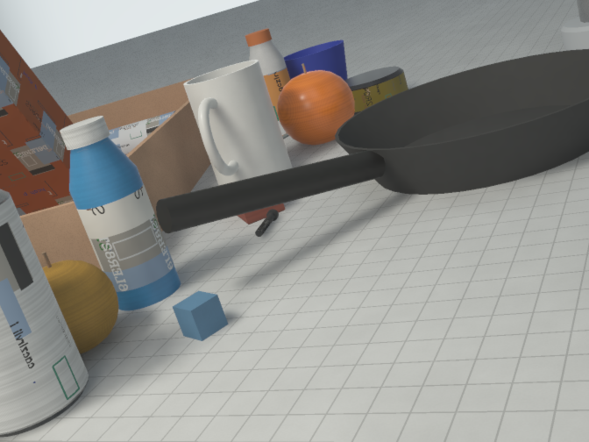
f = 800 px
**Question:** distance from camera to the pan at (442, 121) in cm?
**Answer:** 74.2 cm

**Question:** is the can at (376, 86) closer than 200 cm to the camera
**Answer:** Yep

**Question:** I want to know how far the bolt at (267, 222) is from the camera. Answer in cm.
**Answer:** 62.8 cm

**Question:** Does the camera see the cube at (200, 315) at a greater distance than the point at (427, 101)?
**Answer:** Nope

